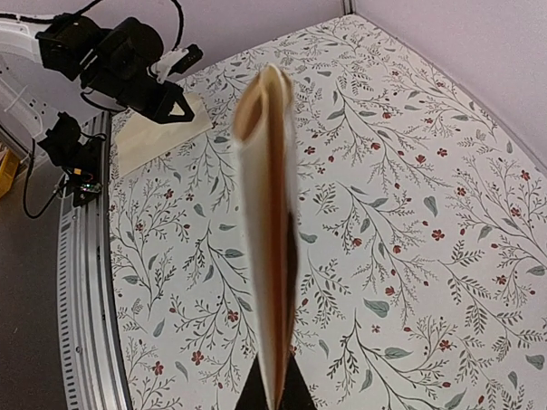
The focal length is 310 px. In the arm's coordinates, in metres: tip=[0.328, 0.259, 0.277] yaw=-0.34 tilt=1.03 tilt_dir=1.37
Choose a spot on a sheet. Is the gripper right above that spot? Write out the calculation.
Sheet: at (427, 313)
Spot straight below the gripper: (327, 370)
Error right in the picture ≈ 0.124 m
Error up in the picture ≈ 0.052 m
Picture right, in the arm's axes = (cos(yaw), sin(yaw)) = (cos(-0.34), sin(-0.34)) = (0.943, -0.333)
Picture up, in the arm's axes = (-sin(yaw), cos(yaw)) = (0.333, 0.943)
Move = error right * picture right + error up * picture up = 0.124 * (0.943, -0.333) + 0.052 * (0.333, 0.943) = (0.134, 0.008) m
New position = tip + move = (0.328, 0.259) + (0.134, 0.008) = (0.462, 0.267) m
Length of the move = sqrt(0.134^2 + 0.008^2) = 0.134 m
Lined up (within 0.02 m)? 0.134 >= 0.02, so no
